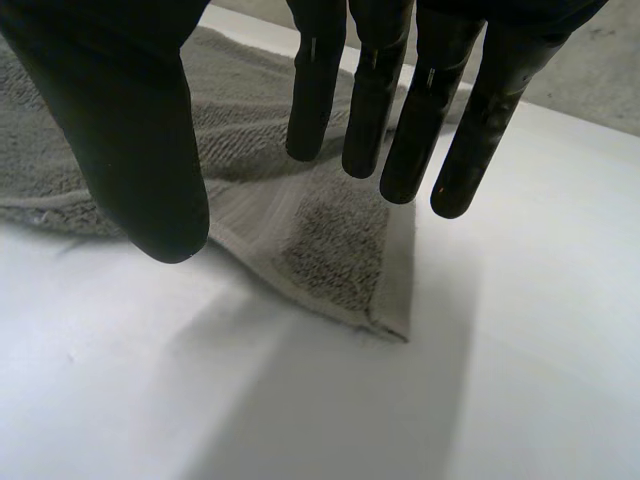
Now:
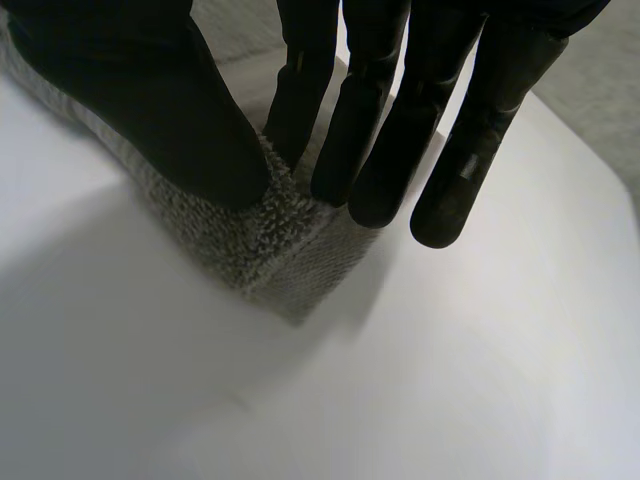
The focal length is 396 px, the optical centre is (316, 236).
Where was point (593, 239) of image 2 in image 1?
out of view
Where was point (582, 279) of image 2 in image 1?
out of view
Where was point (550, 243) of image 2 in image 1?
out of view
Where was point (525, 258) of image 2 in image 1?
out of view
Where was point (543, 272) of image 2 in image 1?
out of view
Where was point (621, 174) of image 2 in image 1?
out of view
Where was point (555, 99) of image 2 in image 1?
[610, 117]
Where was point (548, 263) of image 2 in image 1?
out of view
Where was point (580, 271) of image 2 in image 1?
out of view
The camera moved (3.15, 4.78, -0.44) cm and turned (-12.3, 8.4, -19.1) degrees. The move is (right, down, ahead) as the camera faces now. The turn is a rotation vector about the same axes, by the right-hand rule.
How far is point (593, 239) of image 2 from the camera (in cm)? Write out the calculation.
Match in image 1: out of view, so can't triangulate
Estimated depth ≈ 40.6 cm
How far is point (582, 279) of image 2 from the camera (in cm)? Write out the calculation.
Match in image 1: out of view, so can't triangulate
Estimated depth ≈ 34.5 cm
